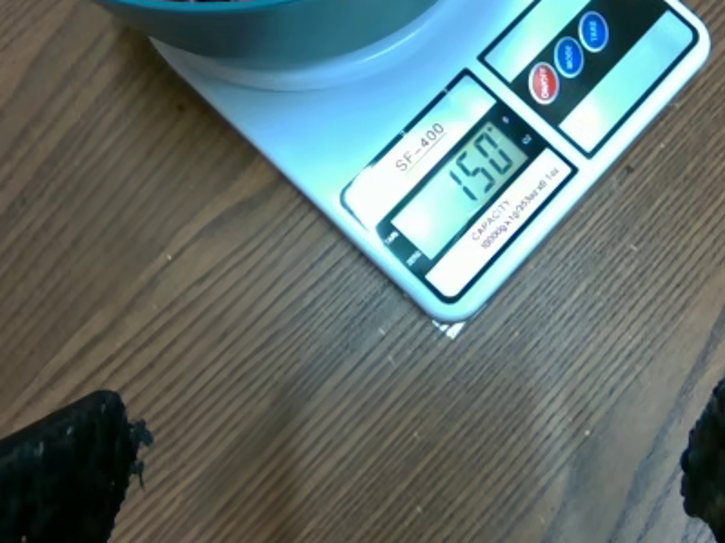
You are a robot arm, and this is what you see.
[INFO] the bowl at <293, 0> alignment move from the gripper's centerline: Left: 2.9 centimetres, up: 5.7 centimetres.
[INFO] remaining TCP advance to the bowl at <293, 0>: 7.4 centimetres.
